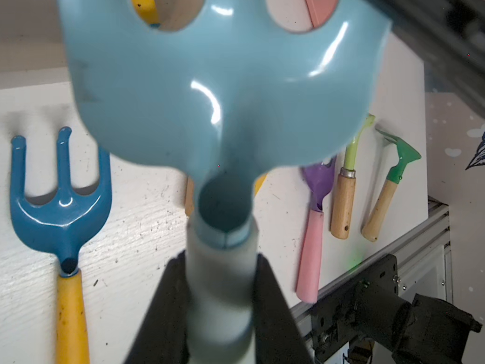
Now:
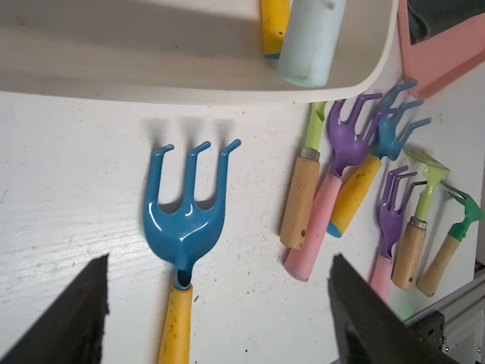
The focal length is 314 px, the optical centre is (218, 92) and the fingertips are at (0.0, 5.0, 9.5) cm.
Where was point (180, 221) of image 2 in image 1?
[58, 211]
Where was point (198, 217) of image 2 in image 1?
[79, 204]
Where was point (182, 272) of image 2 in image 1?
[70, 260]
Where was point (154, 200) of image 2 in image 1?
[21, 194]
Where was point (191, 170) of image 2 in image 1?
[64, 158]
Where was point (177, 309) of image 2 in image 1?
[64, 296]
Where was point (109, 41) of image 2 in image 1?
out of view
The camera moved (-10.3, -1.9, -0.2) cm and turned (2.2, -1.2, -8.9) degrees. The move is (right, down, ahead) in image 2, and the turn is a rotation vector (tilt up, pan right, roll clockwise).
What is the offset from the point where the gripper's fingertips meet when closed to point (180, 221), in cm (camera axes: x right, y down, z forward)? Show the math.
In image 1: (58, 211)
Lens distortion: small
Without the rotation = (58, 211) rotated by (-2.2, 1.2, 8.9) degrees = (47, 198)
Disparity in x = 47 - 180 = -133 px
Pixels from centre = 47 - 218 = -171 px
Depth = (focal length × move right - pixels from centre × move ahead) / disparity = (314 × (-10.3) - (-171) × (-0.2)) / (-133) = (-3234.2 - 34.2) / (-133) = -3268.4 / (-133) = 24.6 cm
Right of the camera ≈ -2.9 cm
Down from the camera ≈ 9.5 cm
From the fingertips = (right, down, depth) - fingertips = (-2.9, 9.5, 24.6) - (0.0, 5.0, 9.5) = (-2.9, 4.5, 15.1) cm
Between the fingers? no
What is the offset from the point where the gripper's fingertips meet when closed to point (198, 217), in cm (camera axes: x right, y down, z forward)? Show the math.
In image 1: (79, 204)
Lens distortion: small
Without the rotation = (79, 204) rotated by (-2.2, 1.2, 8.9) degrees = (68, 194)
Disparity in x = 68 - 198 = -130 px
Pixels from centre = 68 - 218 = -150 px
Depth = (focal length × move right - pixels from centre × move ahead) / disparity = (314 × (-10.3) - (-150) × (-0.2)) / (-130) = (-3234.2 - 30) / (-130) = -3264.2 / (-130) = 25.1 cm
Right of the camera ≈ -1.6 cm
Down from the camera ≈ 9.4 cm
From the fingertips = (right, down, depth) - fingertips = (-1.6, 9.4, 25.1) - (0.0, 5.0, 9.5) = (-1.6, 4.4, 15.6) cm
Between the fingers? no
